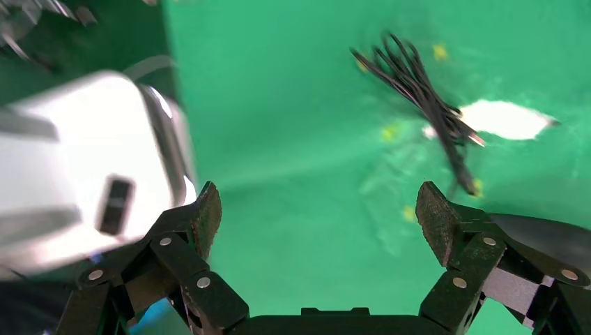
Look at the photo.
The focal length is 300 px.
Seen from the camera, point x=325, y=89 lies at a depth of 27.7 centimeters.
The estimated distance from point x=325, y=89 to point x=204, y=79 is 11.6 centimeters.
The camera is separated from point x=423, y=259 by 26.5 centimeters.
